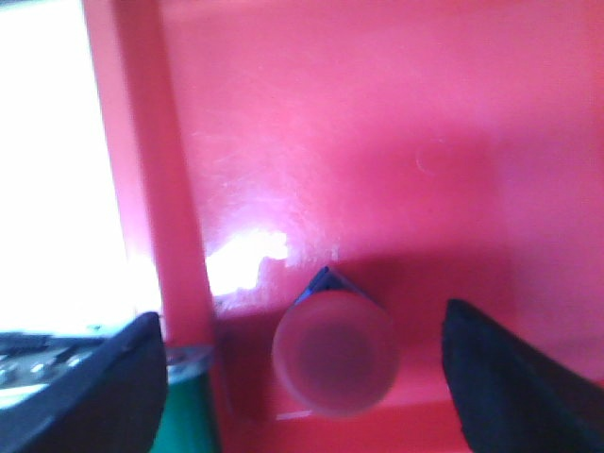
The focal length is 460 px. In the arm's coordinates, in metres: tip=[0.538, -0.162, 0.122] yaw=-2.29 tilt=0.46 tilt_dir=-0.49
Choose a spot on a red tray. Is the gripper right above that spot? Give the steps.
Red tray: pixel (410, 145)
Where the gripper would land: (314, 330)
Offset right in the picture ≈ 0.039 m
Offset up in the picture ≈ 0.070 m
Picture right, in the arm's axes = (cos(yaw), sin(yaw)) = (cos(-2.29), sin(-2.29)) = (-0.659, -0.752)
Picture up, in the arm's axes = (-sin(yaw), cos(yaw)) = (0.752, -0.659)
Move = offset right × picture right + offset up × picture up = 0.039 × (-0.659, -0.752) + 0.070 × (0.752, -0.659) = (0.027, -0.075) m
New position = tip + move = (0.538, -0.162) + (0.027, -0.075) = (0.565, -0.237) m
Distance to move = √(0.027² + (-0.075)²) = 0.080 m
Lined up (within 0.02 m)? 0.080 ≥ 0.02, so no
